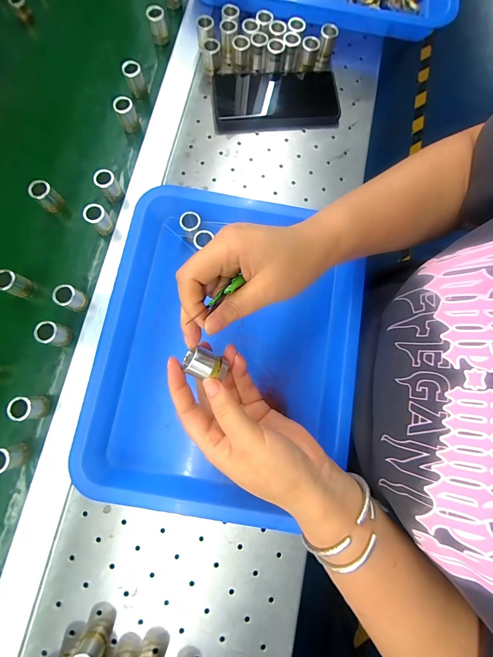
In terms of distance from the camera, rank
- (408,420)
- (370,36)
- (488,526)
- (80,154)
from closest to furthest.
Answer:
(488,526), (408,420), (80,154), (370,36)

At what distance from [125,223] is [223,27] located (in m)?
0.279

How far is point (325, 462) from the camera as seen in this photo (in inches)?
8.56

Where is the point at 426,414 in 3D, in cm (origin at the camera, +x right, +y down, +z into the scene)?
(12.6, 6.0, 20.2)

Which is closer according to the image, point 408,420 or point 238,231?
point 238,231

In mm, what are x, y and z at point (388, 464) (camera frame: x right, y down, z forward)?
(107, 102, 217)

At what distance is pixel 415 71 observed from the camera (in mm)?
1227

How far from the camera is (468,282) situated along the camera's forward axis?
19.5 centimetres

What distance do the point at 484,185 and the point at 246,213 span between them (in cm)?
21.4

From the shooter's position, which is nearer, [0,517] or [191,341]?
[191,341]

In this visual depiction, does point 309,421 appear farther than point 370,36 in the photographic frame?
No

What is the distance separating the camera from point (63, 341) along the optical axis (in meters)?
0.312

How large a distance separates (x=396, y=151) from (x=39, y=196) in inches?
46.77

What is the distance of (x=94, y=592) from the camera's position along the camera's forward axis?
274mm

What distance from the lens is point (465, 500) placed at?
16.9cm

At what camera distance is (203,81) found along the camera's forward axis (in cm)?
39.7

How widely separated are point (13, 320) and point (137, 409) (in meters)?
0.195

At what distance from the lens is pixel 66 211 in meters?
0.366

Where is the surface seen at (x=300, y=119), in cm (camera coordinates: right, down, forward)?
(7.0, -27.1, 37.4)

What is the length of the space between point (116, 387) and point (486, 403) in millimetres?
330

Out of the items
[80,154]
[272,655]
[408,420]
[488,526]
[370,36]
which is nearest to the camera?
[488,526]

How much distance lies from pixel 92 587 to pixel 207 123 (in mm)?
531

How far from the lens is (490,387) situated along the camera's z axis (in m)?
0.178
